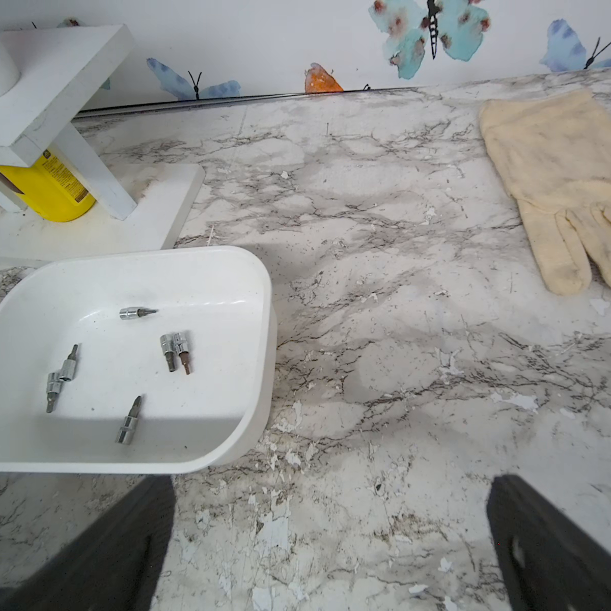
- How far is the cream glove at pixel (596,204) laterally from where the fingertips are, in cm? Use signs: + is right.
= 25.1
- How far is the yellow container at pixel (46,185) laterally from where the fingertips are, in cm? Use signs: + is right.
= -29.0
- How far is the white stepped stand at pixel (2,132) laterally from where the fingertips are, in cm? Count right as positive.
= -22.4
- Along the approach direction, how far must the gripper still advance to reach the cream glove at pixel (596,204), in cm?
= 26.1
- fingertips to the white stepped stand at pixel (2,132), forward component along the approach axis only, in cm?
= 19.7
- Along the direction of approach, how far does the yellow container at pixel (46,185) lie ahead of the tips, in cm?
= 30.5
